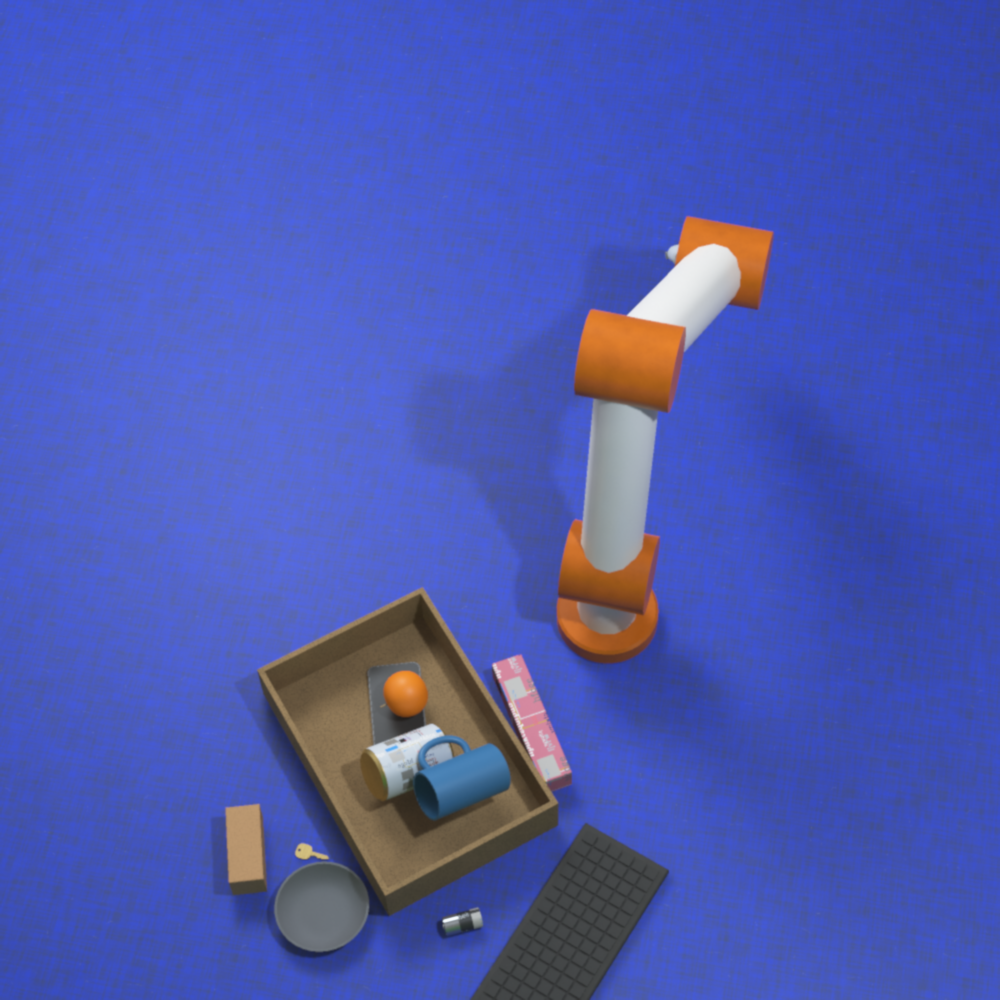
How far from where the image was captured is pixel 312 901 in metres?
2.909

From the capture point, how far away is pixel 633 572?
115.65 inches

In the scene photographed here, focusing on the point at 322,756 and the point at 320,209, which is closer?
the point at 322,756

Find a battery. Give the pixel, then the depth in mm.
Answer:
[462,921], 2867 mm

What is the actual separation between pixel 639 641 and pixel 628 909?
39.1cm

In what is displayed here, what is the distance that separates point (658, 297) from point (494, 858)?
783mm

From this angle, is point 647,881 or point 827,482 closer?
point 647,881

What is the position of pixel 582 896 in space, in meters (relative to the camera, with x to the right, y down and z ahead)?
(0.109, 0.525, 2.890)

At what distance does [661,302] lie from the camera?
2775 mm

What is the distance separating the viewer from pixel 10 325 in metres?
3.423

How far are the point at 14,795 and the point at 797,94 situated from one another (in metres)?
1.709

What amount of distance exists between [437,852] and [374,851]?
0.279 ft

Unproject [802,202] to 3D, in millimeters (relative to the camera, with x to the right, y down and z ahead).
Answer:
(487, -479, 3516)

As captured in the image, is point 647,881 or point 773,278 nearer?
point 647,881

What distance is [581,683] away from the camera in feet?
10.084

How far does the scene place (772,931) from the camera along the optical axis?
287.7 centimetres

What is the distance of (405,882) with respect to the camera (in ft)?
9.333

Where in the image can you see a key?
(308, 853)

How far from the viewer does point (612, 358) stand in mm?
2671
